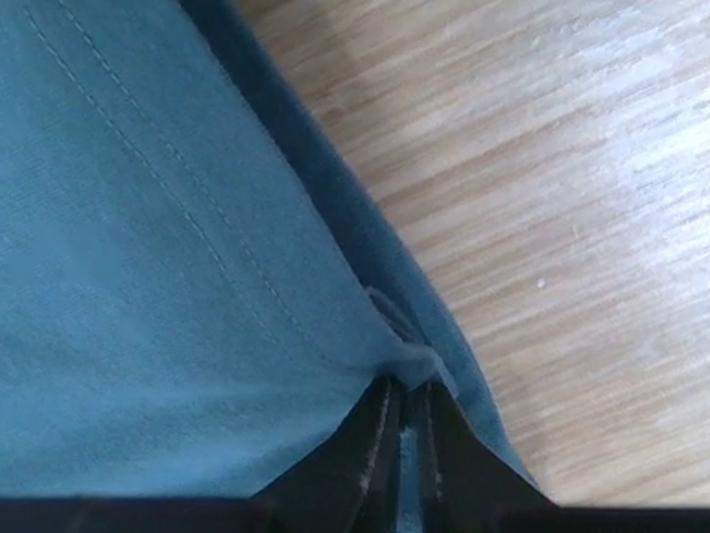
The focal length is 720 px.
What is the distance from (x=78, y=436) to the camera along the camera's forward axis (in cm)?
16.9

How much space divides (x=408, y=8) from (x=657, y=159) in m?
0.05

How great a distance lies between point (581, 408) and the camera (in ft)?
0.50

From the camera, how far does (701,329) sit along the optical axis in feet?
0.47

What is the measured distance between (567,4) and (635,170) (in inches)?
1.30

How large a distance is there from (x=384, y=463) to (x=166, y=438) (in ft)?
0.27

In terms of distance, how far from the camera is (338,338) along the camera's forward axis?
150mm

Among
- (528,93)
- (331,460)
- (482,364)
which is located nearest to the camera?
(331,460)

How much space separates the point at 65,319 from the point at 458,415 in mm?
89

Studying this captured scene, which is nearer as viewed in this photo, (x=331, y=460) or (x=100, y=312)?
(x=331, y=460)

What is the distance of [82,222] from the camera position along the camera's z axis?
0.484ft

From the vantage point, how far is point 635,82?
0.424ft

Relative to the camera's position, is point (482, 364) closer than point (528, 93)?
No

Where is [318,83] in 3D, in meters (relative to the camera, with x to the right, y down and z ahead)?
(-0.006, -0.033, 0.135)

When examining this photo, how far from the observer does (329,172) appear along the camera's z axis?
0.454ft

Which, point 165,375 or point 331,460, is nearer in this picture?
point 331,460

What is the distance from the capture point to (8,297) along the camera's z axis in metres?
0.16

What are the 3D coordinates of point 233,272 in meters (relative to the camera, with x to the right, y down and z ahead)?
(-0.024, 0.001, 0.148)

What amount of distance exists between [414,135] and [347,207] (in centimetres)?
1.9

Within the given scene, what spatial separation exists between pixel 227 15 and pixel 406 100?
1.35 inches

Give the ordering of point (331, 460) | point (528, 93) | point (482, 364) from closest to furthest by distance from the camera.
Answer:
point (331, 460)
point (528, 93)
point (482, 364)

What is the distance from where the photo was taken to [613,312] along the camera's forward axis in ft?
0.48

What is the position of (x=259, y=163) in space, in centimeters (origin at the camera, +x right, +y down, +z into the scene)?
(-1.8, -1.9, 14.0)
